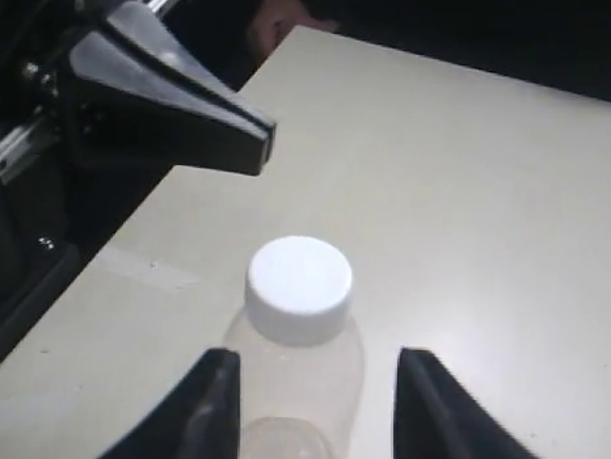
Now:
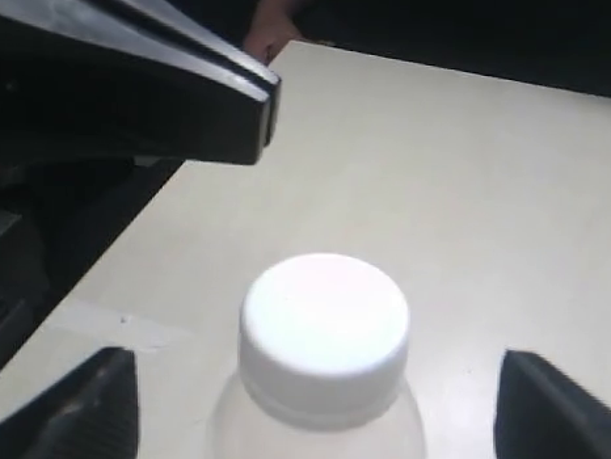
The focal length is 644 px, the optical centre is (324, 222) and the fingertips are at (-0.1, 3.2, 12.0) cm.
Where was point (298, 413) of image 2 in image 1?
[280, 336]
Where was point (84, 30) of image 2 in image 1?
[153, 92]
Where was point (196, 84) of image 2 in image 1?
[222, 128]
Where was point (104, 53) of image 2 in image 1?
[166, 107]
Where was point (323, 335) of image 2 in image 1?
[298, 289]
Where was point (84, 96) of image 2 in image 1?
[150, 127]
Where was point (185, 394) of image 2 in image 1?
[201, 324]
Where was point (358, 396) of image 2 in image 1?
[317, 326]
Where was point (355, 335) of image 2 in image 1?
[318, 290]
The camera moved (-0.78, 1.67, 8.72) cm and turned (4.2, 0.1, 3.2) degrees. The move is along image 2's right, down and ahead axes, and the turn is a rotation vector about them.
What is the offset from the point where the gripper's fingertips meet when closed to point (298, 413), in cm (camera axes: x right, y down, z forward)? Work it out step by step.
In image 1: (280, 336)
Lens distortion: small
With the camera's turn undone = (280, 336) rotated by (-4.2, -0.1, -3.2) degrees = (286, 388)
Parallax in y = 388 − 413 = -25 px
Pixels from centre = 388 − 222 = 166 px
Depth = (focal length × move down − pixels from centre × move ahead) ÷ parallax = (644 × 1.67 − 166 × 8.72) ÷ (-25) = (1075.48 − 1447.52) ÷ (-25) = -372.04 ÷ (-25) = 14.9 cm
Right of the camera = (x − centre x) × depth ÷ focal length = (298 − 324) × 14.9 ÷ 644 = -0.6 cm
Down from the camera = (y − centre y) × depth ÷ focal length = (413 − 222) × 14.9 ÷ 644 = 4.4 cm
Offset = (right, down, depth) − fingertips = (-0.6, 4.4, 14.9) − (-0.1, 3.2, 12.0) = (-0.5, 1.2, 2.9) cm
Would the fingertips close on that exact spot? no
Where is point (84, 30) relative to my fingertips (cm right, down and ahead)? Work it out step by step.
In image 1: (153, 92)
Lens distortion: small
With the camera's turn undone = (153, 92) rotated by (-4.2, -0.1, -3.2) degrees = (148, 150)
Parallax in y = 150 − 30 = 120 px
Pixels from centre = 150 − 222 = -72 px
Depth = (focal length × move down − pixels from centre × move ahead) ÷ parallax = (644 × 1.67 − (-72) × 8.72) ÷ 120 = (1075.48 − (-627.84)) ÷ 120 = 1703.32 ÷ 120 = 14.2 cm
Right of the camera = (x − centre x) × depth ÷ focal length = (84 − 324) × 14.2 ÷ 644 = -5.3 cm
Down from the camera = (y − centre y) × depth ÷ focal length = (30 − 222) × 14.2 ÷ 644 = -4.2 cm
Offset = (right, down, depth) − fingertips = (-5.3, -4.2, 14.2) − (-0.1, 3.2, 12.0) = (-5.2, -7.4, 2.2) cm
Would the fingertips close on that exact spot? no
